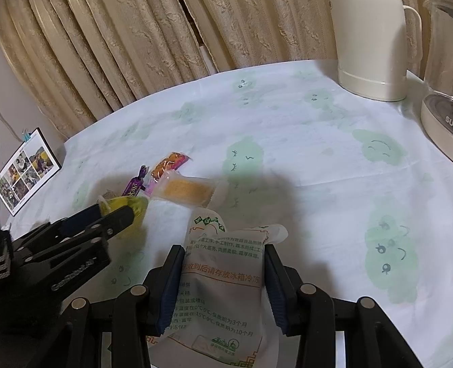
Let me know the depth of the white printed plastic pouch at pixel <224, 281>.
(1) 32.9 cm
(2) 17.8 cm
(3) 9.6 cm
Answer:
(3)
Work out how far the spot at pixel <367, 197> is from the white printed plastic pouch at pixel <224, 281>.
(1) 13.2 cm
(2) 83.4 cm
(3) 24.3 cm
(4) 45.1 cm
Answer:
(1)
What's the camera-distance offset of the spot at pixel <270, 139> beyond the spot at pixel <385, 297>?
(1) 22.8 cm
(2) 13.8 cm
Answer:
(2)
